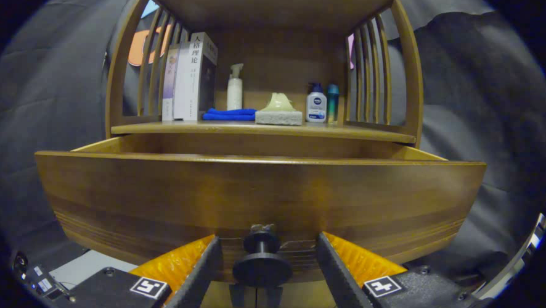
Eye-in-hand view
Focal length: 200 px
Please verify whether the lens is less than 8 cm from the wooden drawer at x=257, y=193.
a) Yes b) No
b)
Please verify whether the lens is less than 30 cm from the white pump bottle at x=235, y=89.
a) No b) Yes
a)
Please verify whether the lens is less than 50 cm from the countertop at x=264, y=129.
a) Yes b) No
a)
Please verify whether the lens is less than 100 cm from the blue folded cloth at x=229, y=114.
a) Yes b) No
a)
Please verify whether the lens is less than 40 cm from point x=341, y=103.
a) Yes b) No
b)
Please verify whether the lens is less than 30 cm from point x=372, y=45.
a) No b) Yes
a)
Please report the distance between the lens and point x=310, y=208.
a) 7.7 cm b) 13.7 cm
b)
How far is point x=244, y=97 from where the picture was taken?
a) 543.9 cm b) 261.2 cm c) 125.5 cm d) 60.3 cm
d)
